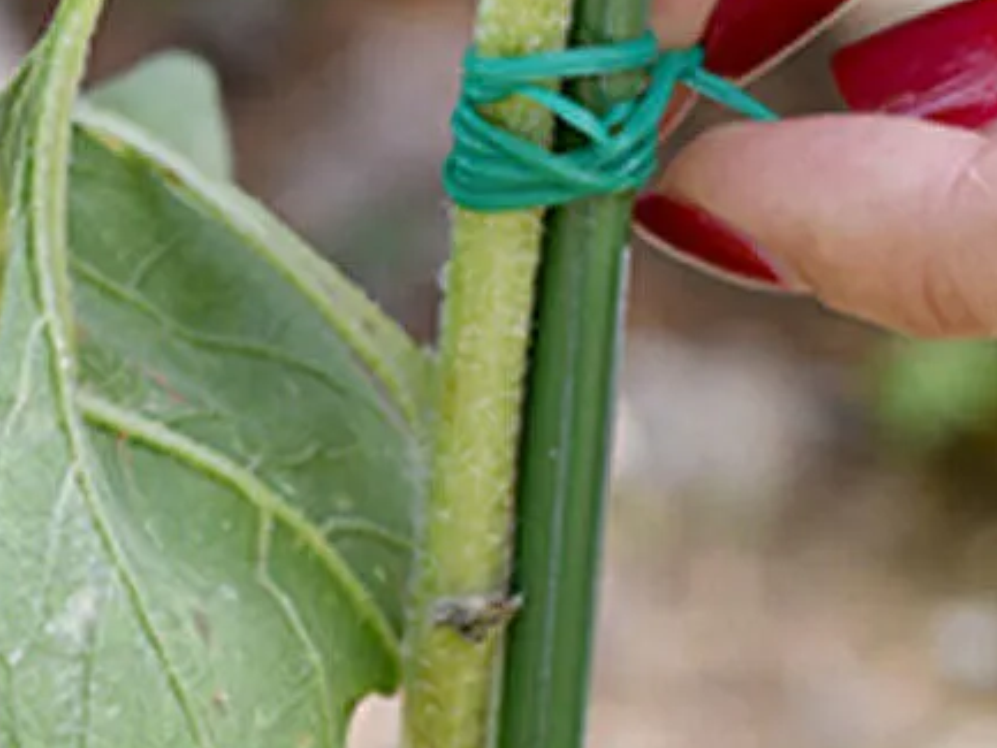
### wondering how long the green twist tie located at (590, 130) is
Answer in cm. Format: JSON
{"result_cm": 2.5}

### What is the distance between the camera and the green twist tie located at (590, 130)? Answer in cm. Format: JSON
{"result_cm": 39.0}

